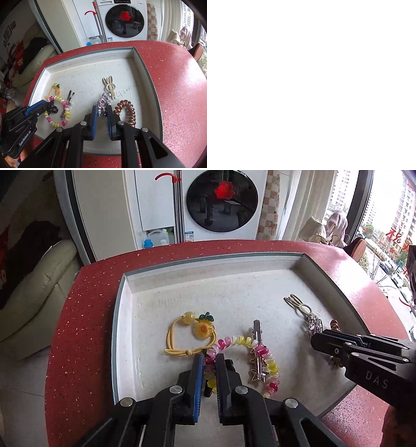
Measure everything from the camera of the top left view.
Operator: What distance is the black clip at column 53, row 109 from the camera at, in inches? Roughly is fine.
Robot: Approximately 6 in.
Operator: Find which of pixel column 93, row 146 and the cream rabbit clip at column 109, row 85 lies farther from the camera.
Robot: The cream rabbit clip at column 109, row 85.
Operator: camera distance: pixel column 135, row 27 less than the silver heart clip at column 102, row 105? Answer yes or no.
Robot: No.
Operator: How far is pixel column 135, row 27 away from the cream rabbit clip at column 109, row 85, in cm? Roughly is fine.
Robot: Approximately 105 cm.
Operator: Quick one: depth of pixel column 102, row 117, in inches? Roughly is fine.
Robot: Approximately 5 in.
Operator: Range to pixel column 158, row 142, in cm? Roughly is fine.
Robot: Approximately 4 cm.
